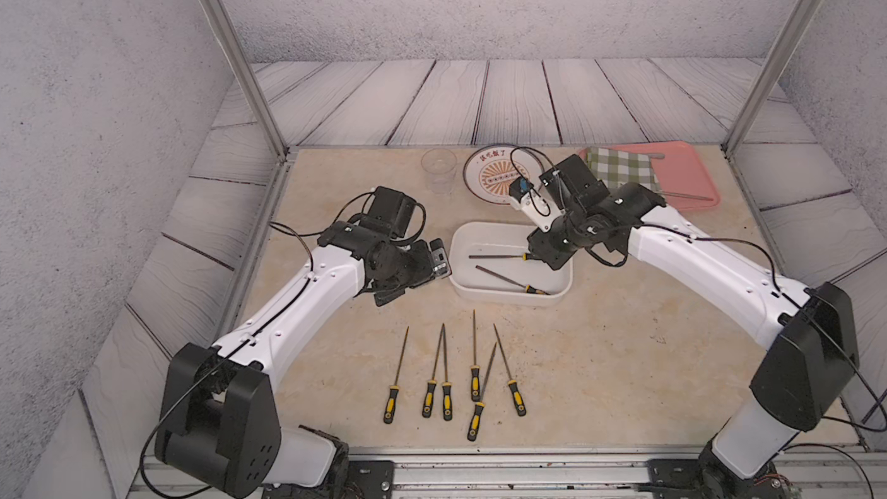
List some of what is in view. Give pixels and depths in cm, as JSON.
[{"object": "aluminium front rail", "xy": [552, 488], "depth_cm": 75.9}, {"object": "clear plastic cup", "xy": [438, 166], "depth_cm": 114.9}, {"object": "leftmost yellow-black file", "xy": [391, 408], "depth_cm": 82.2}]
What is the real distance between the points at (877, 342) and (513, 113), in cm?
83.9
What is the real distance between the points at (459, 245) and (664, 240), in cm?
52.9
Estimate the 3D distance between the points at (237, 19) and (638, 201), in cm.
89.3
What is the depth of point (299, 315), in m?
0.492
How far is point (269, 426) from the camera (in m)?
0.440
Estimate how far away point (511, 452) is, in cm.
79.8
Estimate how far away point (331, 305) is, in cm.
54.2
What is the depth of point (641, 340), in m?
0.907
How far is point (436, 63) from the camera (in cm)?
109.0
